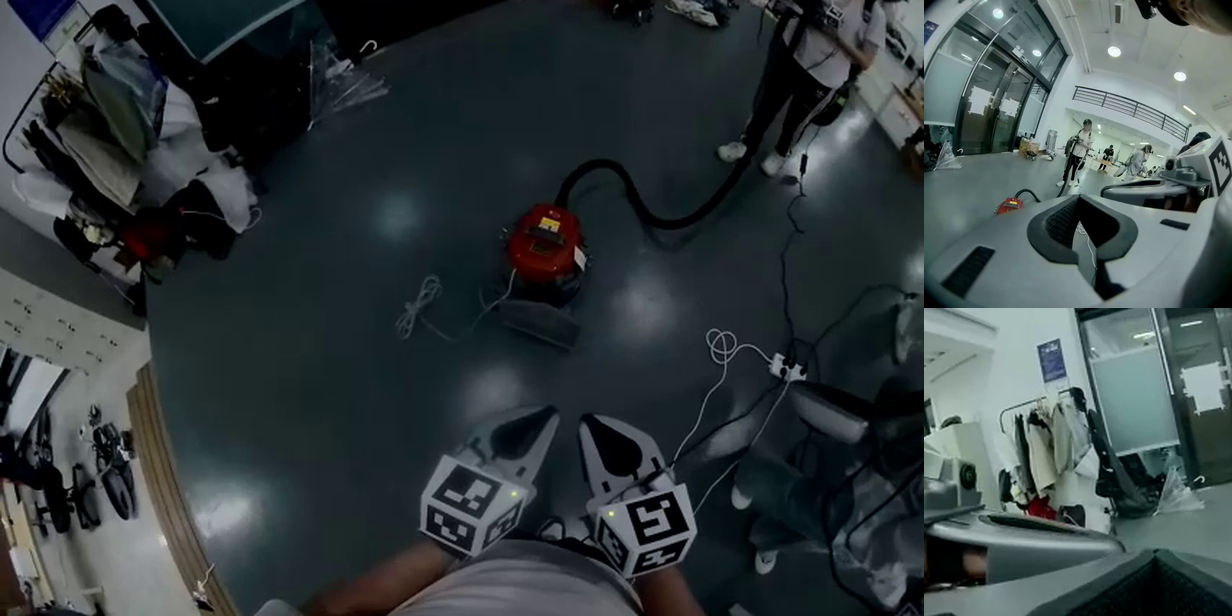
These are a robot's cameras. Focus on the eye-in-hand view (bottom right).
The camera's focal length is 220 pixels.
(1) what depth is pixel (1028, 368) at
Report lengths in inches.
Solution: 101
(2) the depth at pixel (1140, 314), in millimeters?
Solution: 2241
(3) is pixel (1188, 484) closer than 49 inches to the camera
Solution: No.
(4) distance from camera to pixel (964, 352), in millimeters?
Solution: 2698
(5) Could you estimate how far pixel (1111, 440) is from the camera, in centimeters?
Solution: 275
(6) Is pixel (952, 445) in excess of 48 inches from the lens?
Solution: Yes.
